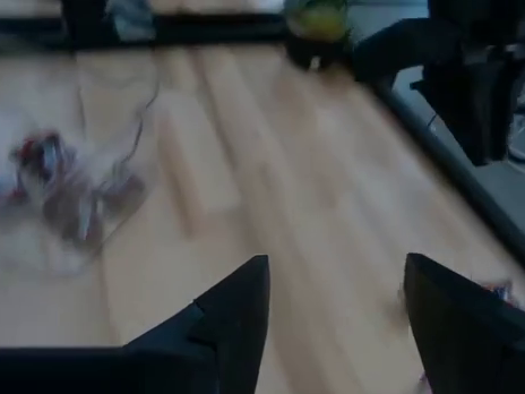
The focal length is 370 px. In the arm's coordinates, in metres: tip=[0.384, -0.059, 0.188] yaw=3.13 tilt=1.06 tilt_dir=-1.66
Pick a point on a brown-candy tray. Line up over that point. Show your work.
Brown-candy tray: at (54, 193)
Spot straight below the gripper: below the picture
Error right in the picture ~ -0.214 m
Error up in the picture ~ 0.176 m
Picture right, in the arm's axes = (cos(yaw), sin(yaw)) = (cos(3.13), sin(3.13)) = (-1.000, 0.012)
Picture up, in the arm's axes = (-sin(yaw), cos(yaw)) = (-0.012, -1.000)
Move = error right * picture right + error up * picture up = -0.214 * (-1.000, 0.012) + 0.176 * (-0.012, -1.000) = (0.212, -0.179) m
Goal = tip + move = (0.384, -0.059) + (0.212, -0.179) = (0.596, -0.238) m
Distance to move = sqrt(0.212**2 + (-0.179)**2) = 0.277 m
Already lined up (within 0.02 m)? 0.277 >= 0.02, so no
